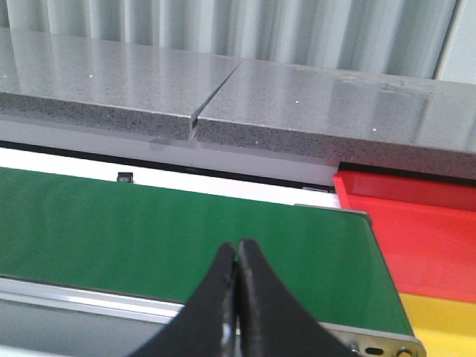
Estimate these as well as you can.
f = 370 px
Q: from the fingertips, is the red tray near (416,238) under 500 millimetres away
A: Yes
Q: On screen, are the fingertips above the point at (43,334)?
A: Yes
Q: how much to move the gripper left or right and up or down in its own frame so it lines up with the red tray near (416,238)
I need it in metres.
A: Right 0.221 metres and down 0.171 metres
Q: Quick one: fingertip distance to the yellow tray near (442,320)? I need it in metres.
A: 0.298 metres
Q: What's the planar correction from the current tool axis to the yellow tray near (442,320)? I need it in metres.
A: Right 0.180 metres and down 0.170 metres
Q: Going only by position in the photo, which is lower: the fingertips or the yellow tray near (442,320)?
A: The yellow tray near (442,320)
